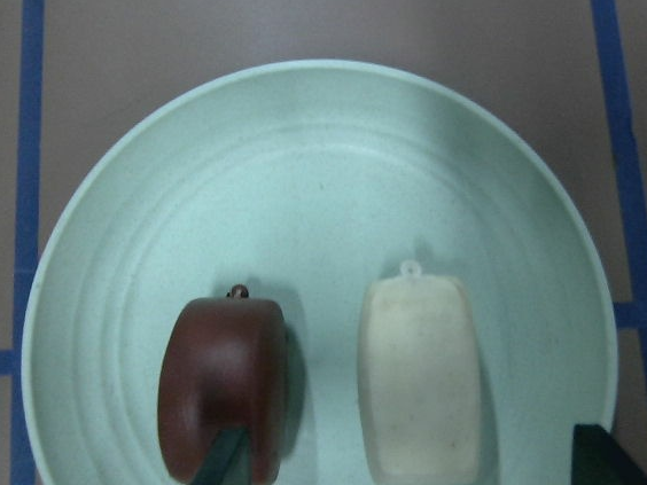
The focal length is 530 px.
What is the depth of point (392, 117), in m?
0.200
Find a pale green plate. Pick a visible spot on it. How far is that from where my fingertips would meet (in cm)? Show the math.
Where the fingertips would meet: pixel (406, 438), depth: about 16.0 cm
Pale green plate: pixel (318, 166), depth: about 20.8 cm
Forward = object depth - fingertip depth = 20.8 - 16.0 = 4.8 cm
Right of the fingertips: about -3.1 cm
Down from the fingertips: about -8.9 cm
Distance = sqrt(forward^2 + right^2 + down^2) = sqrt(4.8^2 + (-3.1)^2 + (-8.9)^2) = 10.6 cm
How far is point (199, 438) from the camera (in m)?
0.162
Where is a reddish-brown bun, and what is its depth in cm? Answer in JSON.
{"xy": [226, 385], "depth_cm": 16.3}
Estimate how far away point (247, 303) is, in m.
0.179
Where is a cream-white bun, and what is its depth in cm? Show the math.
Location: (420, 377)
Edges: (358, 376), (480, 371)
Apparent size = sqrt((480 - 358)^2 + (376 - 371)^2) = 122 px
Real size: about 3.7 cm
Depth = focal length * real size / apparent size = 530 * 3.7 / 122 = 16.1 cm
